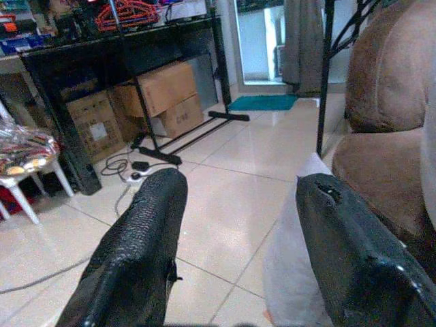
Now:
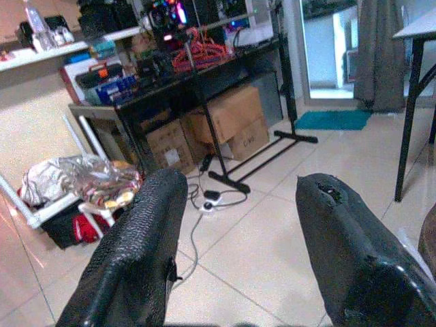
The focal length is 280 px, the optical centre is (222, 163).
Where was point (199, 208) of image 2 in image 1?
[127, 179]
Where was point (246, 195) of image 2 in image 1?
[177, 166]
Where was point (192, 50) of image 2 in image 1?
[117, 6]
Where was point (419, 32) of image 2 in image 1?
out of view
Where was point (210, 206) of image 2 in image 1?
[138, 176]
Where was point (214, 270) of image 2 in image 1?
hidden
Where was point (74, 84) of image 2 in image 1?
out of view
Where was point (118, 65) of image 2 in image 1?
[31, 22]
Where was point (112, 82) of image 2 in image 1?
[22, 37]
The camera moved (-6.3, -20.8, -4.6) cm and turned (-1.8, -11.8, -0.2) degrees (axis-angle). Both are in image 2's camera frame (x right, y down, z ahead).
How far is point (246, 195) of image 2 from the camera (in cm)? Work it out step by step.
Match in image 1: (177, 166)
Lens distortion: small
Without the rotation = (177, 166) rotated by (1.8, 11.8, 0.2) degrees = (235, 157)
Shift in y = 157 - 195 = -38 px
Pixels from centre = 157 - 163 = -6 px
Depth = (focal length * move down - pixels from centre * move ahead) / shift = (280 * (-20.8) - (-6) * (-4.6)) / (-38) = (-5824 - 27.6) / (-38) = -5851.6 / (-38) = 154.0 cm
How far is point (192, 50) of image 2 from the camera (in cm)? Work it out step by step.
Match in image 1: (117, 6)
Lens distortion: small
Without the rotation = (117, 6) rotated by (1.8, 11.8, 0.2) degrees = (178, 3)
Shift in y = 3 - 50 = -47 px
Pixels from centre = 3 - 163 = -160 px
Depth = (focal length * move down - pixels from centre * move ahead) / shift = (280 * (-20.8) - (-160) * (-4.6)) / (-47) = (-5824 - 736) / (-47) = -6560 / (-47) = 139.6 cm
